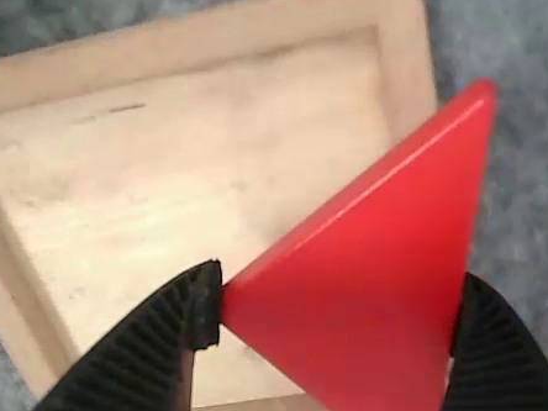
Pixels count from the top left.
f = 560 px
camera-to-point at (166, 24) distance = 115 mm.
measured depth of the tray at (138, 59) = 118 mm.
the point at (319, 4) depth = 111 mm.
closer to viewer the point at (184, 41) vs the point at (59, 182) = The point at (184, 41).
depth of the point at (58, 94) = 123 mm.
